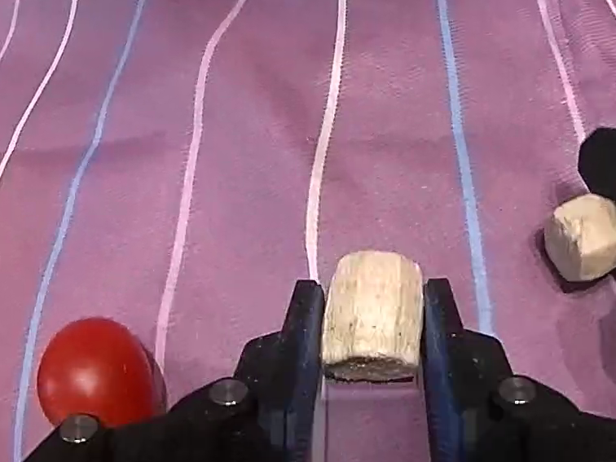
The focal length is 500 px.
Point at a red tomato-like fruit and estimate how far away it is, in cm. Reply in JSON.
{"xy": [96, 371], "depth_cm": 9.6}
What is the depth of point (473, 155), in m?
0.16
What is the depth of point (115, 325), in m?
0.11
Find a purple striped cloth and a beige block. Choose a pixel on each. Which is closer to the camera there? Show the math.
Purple striped cloth: at (263, 33), depth ≈ 18.7 cm
Beige block: at (376, 290), depth ≈ 10.9 cm
Depths: 10.9 < 18.7
Closer: beige block
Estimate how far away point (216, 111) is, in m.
0.16
